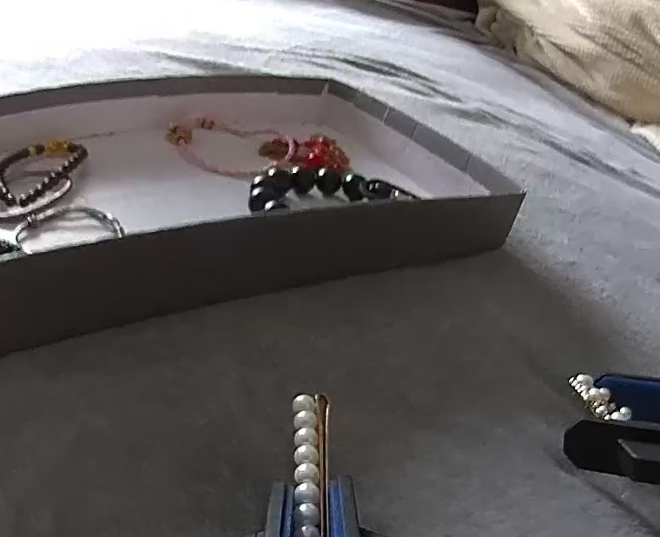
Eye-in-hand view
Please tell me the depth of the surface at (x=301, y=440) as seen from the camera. 12.6 cm
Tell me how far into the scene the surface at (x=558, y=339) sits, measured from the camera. 22.5 cm
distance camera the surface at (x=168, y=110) 32.7 cm
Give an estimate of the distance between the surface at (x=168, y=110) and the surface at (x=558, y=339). 26.6 cm
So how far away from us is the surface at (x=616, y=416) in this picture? 16.8 cm
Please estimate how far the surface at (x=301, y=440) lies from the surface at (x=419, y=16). 119.0 cm
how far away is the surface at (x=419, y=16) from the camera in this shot 111.7 cm
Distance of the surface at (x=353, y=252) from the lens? 21.4 cm
